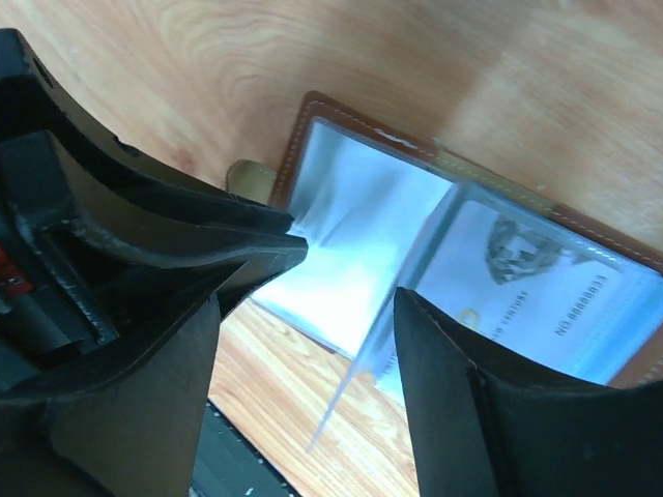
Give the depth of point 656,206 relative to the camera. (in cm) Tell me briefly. Maybe 14.6 centimetres.
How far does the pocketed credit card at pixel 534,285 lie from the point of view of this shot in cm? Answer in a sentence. The pocketed credit card at pixel 534,285 sits about 15.8 centimetres away.
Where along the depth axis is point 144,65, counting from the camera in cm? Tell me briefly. Roughly 21.6 centimetres from the viewpoint.
